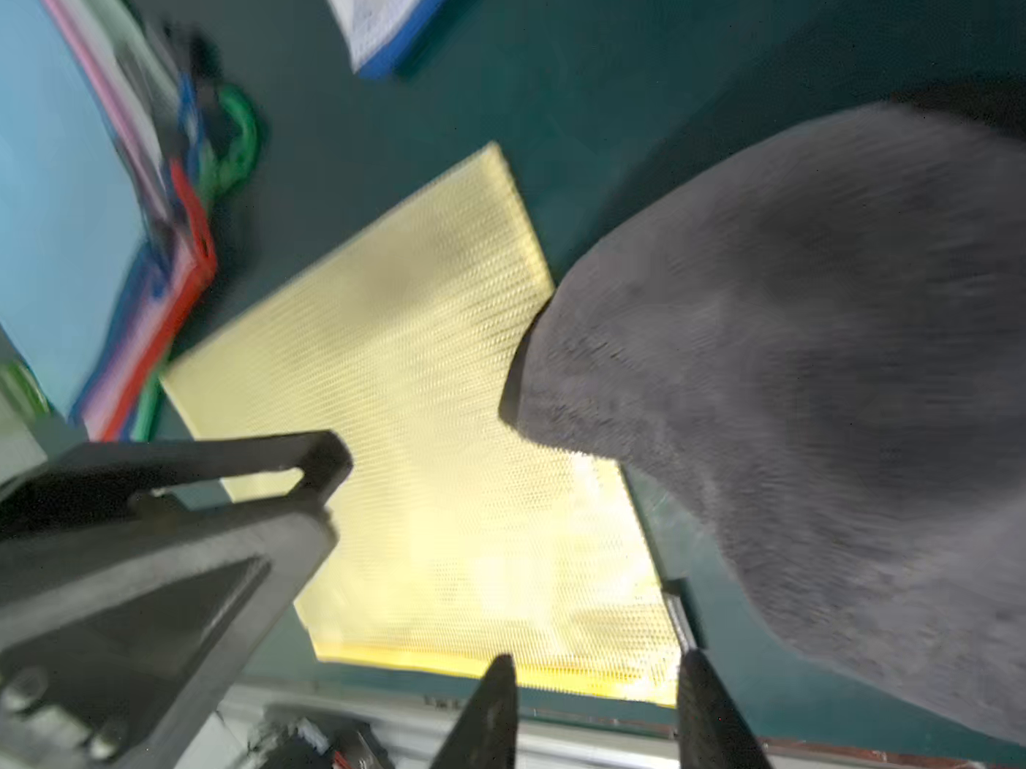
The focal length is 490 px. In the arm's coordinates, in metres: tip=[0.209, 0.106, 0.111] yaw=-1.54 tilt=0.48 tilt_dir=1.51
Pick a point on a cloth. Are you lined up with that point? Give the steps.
Cloth: at (382, 5)
Spot straight below the gripper: (727, 441)
Error right in the picture ≈ -0.135 m
Error up in the picture ≈ 0.135 m
Picture right, in the arm's axes = (cos(yaw), sin(yaw)) = (cos(-1.54), sin(-1.54)) = (0.031, -1.000)
Picture up, in the arm's axes = (-sin(yaw), cos(yaw)) = (1.000, 0.031)
Move = error right · picture right + error up · picture up = -0.135 · (0.031, -1.000) + 0.135 · (1.000, 0.031) = (0.131, 0.139) m
Target = tip + move = (0.209, 0.106) + (0.131, 0.139) = (0.340, 0.245) m
Distance to move = √(0.131² + 0.139²) = 0.191 m
Lined up (within 0.02 m)? 0.191 ≥ 0.02, so no
